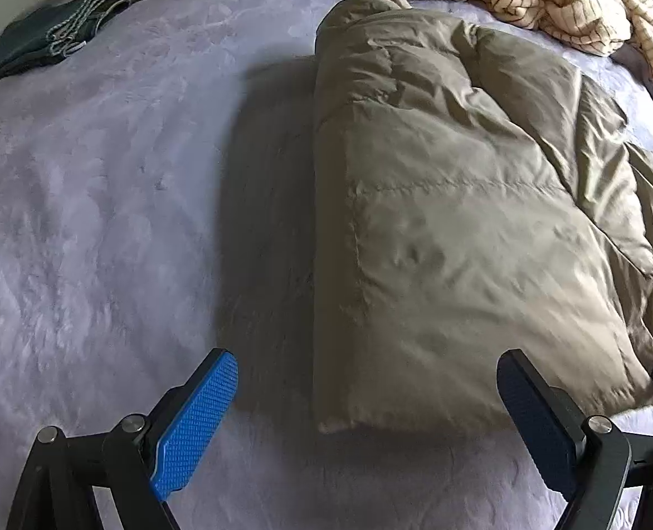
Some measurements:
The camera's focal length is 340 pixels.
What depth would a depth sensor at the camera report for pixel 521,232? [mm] It's about 145 millimeters away.
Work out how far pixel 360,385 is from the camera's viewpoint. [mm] That's 149 millimeters.
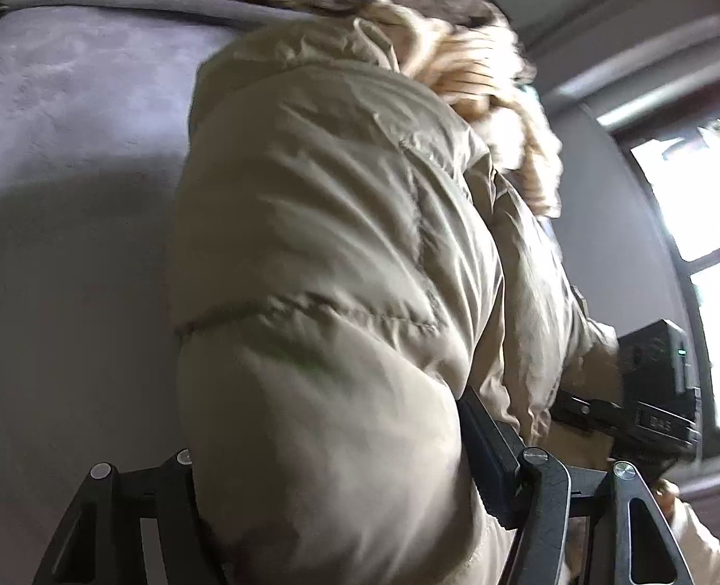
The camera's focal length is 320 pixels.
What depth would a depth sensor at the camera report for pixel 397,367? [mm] It's about 70 millimeters away.
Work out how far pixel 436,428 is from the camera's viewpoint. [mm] That's 74 millimeters.
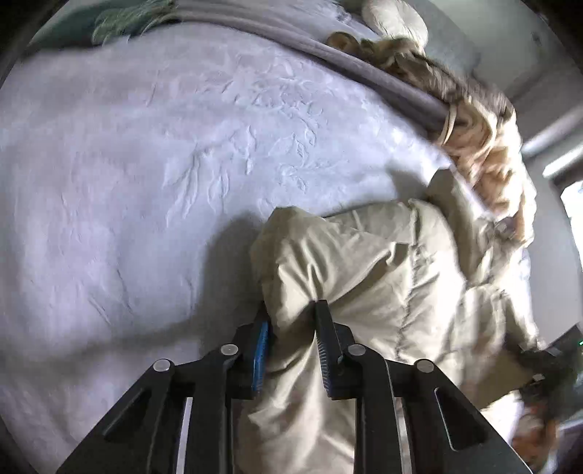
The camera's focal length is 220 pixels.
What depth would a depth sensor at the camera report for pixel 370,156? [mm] It's about 224 millimeters away.
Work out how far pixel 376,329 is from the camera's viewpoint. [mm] That's 121 millimeters.
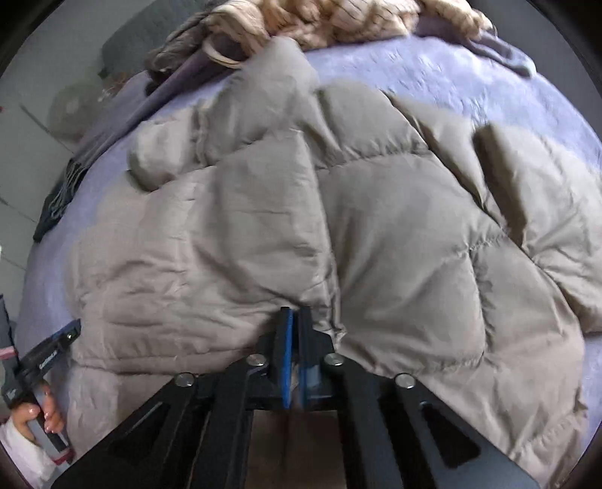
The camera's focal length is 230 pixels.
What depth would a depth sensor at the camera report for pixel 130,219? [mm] It's about 165 millimeters away.
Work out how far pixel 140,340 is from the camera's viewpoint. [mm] That's 116 millimeters.
